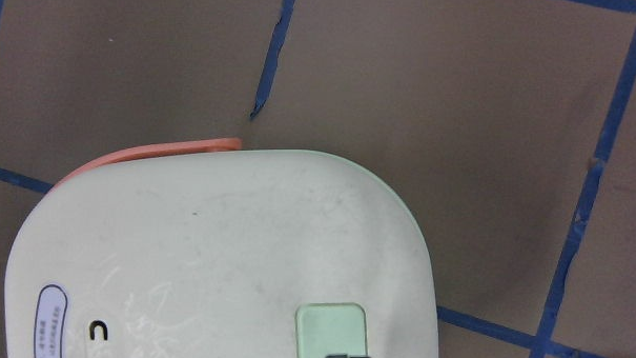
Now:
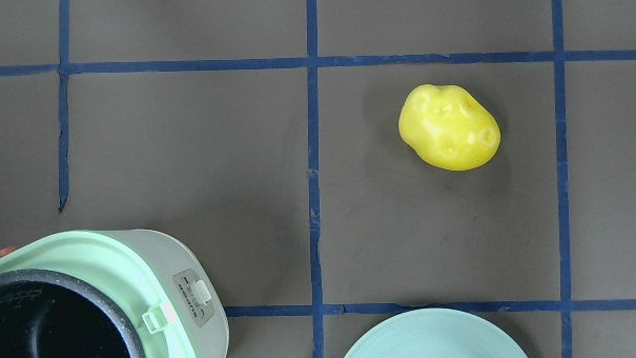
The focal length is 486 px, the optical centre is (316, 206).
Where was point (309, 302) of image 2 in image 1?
[532, 332]
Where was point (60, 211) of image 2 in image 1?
[252, 117]
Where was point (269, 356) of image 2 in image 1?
out of view
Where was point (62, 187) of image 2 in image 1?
[262, 89]
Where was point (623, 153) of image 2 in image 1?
out of view
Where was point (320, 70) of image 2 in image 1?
out of view
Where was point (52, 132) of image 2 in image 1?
[269, 15]
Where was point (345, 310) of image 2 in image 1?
[579, 357]
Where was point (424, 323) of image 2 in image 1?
out of view
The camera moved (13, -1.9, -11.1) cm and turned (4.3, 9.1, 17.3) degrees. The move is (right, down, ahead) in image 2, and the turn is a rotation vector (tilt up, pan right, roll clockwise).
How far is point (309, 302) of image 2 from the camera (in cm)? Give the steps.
Same point in image 1: (532, 332)
Lens distortion: small
With the camera's turn undone = (532, 332) rotated by (-4.3, -9.1, -17.3) degrees = (480, 306)
Disparity in x = 480 - 309 = 171 px
Pixels from centre = 480 - 316 = 164 px
Depth = (focal length × move right - pixels from centre × move ahead) / disparity = (486 × 13 - 164 × (-11.1)) / 171 = (6318 - (-1820.4)) / 171 = 8138.4 / 171 = 47.6 cm
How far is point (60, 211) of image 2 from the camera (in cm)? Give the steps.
Same point in image 1: (252, 117)
Lens distortion: small
With the camera's turn undone = (252, 117) rotated by (-4.3, -9.1, -17.3) degrees = (154, 187)
Disparity in x = 154 - 60 = 94 px
Pixels from centre = 154 - 316 = -162 px
Depth = (focal length × move right - pixels from centre × move ahead) / disparity = (486 × 13 - (-162) × (-11.1)) / 94 = (6318 - 1798.2) / 94 = 4519.8 / 94 = 48.1 cm
